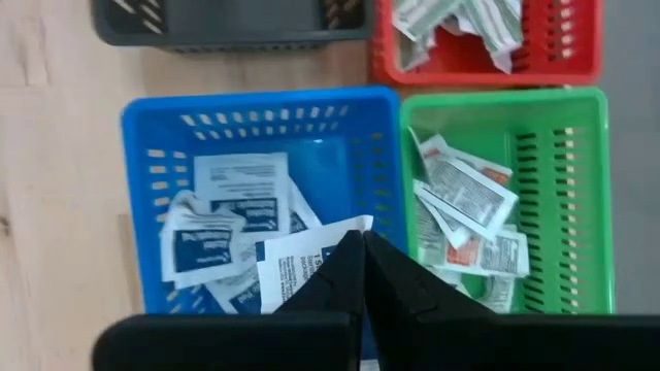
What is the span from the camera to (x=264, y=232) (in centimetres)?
17.8

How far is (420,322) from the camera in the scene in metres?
0.057

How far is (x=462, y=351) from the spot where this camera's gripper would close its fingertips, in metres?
0.067

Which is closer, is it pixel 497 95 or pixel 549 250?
pixel 497 95

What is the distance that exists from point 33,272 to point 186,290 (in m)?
0.088

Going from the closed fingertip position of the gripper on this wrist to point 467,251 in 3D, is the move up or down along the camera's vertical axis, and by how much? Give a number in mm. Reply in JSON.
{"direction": "down", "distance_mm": 20}

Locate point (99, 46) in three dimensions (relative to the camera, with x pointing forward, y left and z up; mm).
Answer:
(175, 123, 74)

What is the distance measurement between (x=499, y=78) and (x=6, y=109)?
24.3cm

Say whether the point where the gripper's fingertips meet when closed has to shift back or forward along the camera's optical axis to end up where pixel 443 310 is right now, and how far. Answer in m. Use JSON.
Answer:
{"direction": "back", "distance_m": 0.051}

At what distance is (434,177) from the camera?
0.194 m

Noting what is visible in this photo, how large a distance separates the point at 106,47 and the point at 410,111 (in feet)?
0.530

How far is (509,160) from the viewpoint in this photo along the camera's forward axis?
0.706ft

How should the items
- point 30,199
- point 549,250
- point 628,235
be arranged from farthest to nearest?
point 628,235 → point 549,250 → point 30,199

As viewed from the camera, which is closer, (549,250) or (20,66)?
(20,66)

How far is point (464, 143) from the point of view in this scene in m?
0.212

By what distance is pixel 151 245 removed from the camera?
13.3 cm

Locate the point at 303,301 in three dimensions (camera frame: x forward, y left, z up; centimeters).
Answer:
(6.2, 0.5, -2.1)

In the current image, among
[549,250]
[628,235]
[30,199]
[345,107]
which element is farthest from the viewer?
[628,235]

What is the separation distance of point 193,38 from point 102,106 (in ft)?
0.265

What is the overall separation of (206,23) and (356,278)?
0.561 ft

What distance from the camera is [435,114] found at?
16.1 cm

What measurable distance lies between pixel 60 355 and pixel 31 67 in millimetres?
151

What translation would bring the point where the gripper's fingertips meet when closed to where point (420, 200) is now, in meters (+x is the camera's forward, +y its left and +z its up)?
(0.083, -0.040, 0.011)

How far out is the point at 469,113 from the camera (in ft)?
0.550

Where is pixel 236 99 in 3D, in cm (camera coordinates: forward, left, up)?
(13.3, 3.8, 3.5)

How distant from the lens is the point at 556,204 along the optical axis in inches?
7.57

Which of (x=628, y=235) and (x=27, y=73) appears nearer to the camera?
(x=27, y=73)
